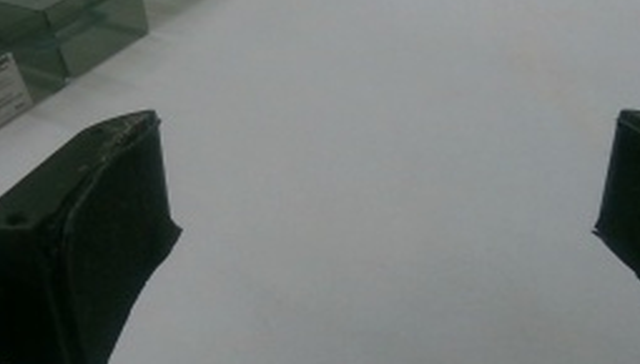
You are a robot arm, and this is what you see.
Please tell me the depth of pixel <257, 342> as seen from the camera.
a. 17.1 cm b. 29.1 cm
a
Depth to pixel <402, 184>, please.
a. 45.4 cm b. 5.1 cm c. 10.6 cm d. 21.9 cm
d
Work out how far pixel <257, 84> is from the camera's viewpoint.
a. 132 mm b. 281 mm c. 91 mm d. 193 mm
b
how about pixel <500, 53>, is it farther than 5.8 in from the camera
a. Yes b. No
a
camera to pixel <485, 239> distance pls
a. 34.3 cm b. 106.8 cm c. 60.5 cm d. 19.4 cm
d
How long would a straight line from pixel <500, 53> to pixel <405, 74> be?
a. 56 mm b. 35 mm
a
